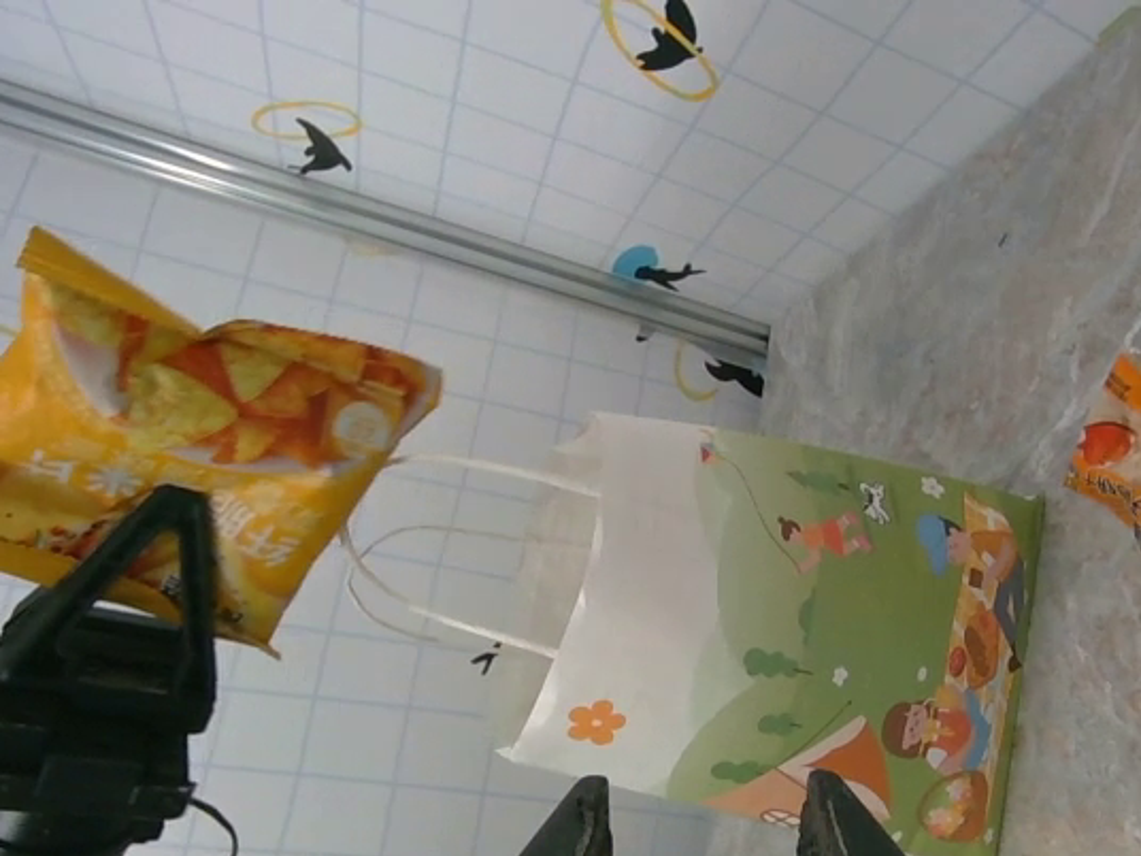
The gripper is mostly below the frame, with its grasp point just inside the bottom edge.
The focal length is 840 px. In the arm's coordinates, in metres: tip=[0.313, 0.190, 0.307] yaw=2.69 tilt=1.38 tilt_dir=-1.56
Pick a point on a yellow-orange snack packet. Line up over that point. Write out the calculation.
Yellow-orange snack packet: pixel (203, 458)
Going straight down, the gripper lands: right of the picture
Gap right in the picture ≈ -0.171 m
Gap up in the picture ≈ 0.148 m
Picture right, in the arm's axes = (cos(yaw), sin(yaw)) = (cos(2.69), sin(2.69)) = (-0.900, 0.436)
Picture up, in the arm's axes = (-sin(yaw), cos(yaw)) = (-0.436, -0.900)
Move = gap right × picture right + gap up × picture up = -0.171 × (-0.900, 0.436) + 0.148 × (-0.436, -0.900) = (0.089, -0.208) m
Target = tip + move = (0.313, 0.190) + (0.089, -0.208) = (0.402, -0.018) m
Length of the move = √(0.089² + (-0.208)²) = 0.226 m
Already lined up (within 0.02 m)? 0.226 ≥ 0.02, so no
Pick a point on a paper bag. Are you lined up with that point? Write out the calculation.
Paper bag: pixel (820, 639)
Going straight down, the gripper lands: right of the picture
Gap right in the picture ≈ -0.204 m
Gap up in the picture ≈ 0.147 m
Picture right, in the arm's axes = (cos(yaw), sin(yaw)) = (cos(2.69), sin(2.69)) = (-0.900, 0.436)
Picture up, in the arm's axes = (-sin(yaw), cos(yaw)) = (-0.436, -0.900)
Move = gap right × picture right + gap up × picture up = -0.204 × (-0.900, 0.436) + 0.147 × (-0.436, -0.900) = (0.120, -0.221) m
Target = tip + move = (0.313, 0.190) + (0.120, -0.221) = (0.433, -0.031) m
Length of the move = √(0.120² + (-0.221)²) = 0.251 m
Lined up (within 0.02 m)? 0.251 ≥ 0.02, so no
